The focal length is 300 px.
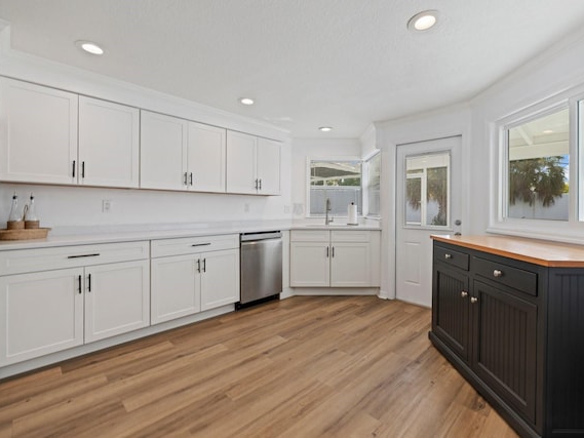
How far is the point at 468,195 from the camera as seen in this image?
3121 mm

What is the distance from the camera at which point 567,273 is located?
1353 millimetres

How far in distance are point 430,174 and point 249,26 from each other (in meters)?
2.63

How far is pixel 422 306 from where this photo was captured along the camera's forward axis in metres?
3.56

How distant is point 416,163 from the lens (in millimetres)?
3667

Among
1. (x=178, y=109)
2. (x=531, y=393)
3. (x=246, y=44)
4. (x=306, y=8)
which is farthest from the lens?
(x=178, y=109)

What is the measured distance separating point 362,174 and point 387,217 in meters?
1.13

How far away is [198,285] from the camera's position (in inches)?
123

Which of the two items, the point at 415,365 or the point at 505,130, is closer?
the point at 415,365

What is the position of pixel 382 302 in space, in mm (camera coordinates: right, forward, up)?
(1156, 3755, -1059)

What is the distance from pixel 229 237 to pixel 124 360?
4.82ft

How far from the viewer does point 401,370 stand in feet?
7.04

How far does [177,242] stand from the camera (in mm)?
2963

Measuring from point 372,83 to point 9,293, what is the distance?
3214 millimetres

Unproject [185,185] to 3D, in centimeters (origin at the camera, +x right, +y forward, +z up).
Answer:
(-115, 332, 37)

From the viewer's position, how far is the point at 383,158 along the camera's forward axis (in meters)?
3.90

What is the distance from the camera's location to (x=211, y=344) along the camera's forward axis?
8.70 ft

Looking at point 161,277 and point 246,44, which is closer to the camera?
point 246,44

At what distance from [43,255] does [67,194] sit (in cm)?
77

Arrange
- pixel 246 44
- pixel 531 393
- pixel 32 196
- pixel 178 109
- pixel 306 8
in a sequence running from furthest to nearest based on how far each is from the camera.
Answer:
pixel 178 109
pixel 32 196
pixel 246 44
pixel 306 8
pixel 531 393

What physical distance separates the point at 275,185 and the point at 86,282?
2496 mm

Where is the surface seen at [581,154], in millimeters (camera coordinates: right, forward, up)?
(2003, 1974, 446)

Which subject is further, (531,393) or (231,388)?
(231,388)
